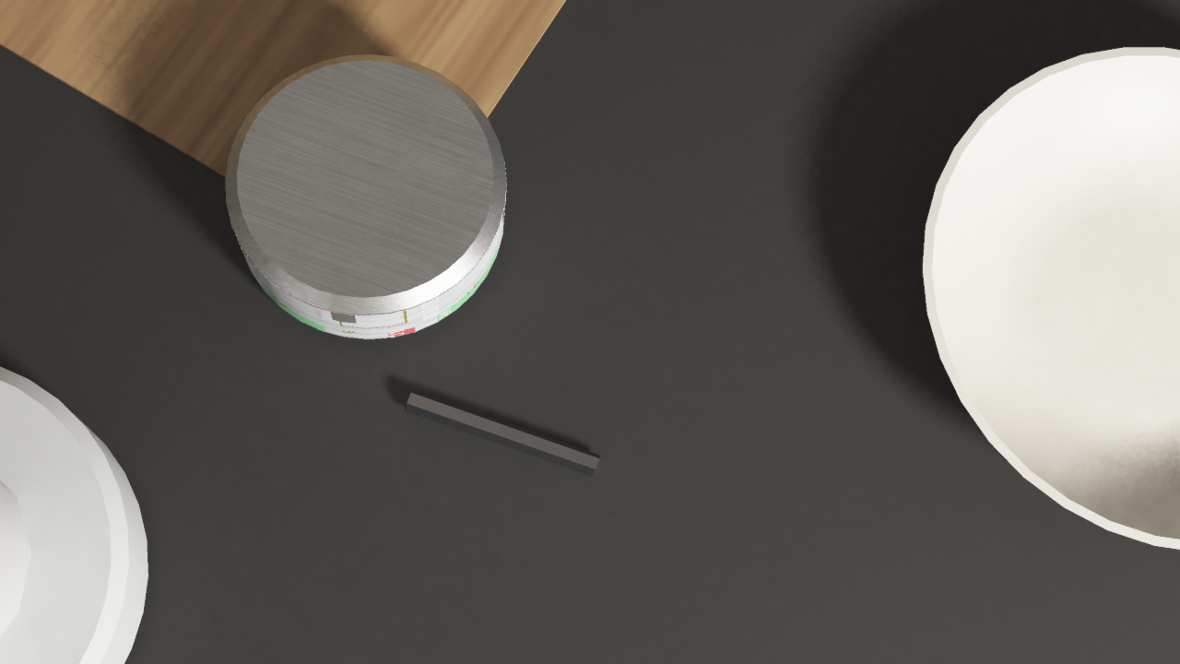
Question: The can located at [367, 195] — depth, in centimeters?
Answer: 44.9

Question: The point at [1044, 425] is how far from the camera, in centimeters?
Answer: 47.6

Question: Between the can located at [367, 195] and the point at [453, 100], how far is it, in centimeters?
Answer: 4.1

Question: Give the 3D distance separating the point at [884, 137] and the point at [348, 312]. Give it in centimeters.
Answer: 19.4

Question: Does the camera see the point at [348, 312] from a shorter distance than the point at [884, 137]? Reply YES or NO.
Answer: YES

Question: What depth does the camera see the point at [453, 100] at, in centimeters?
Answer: 46.0

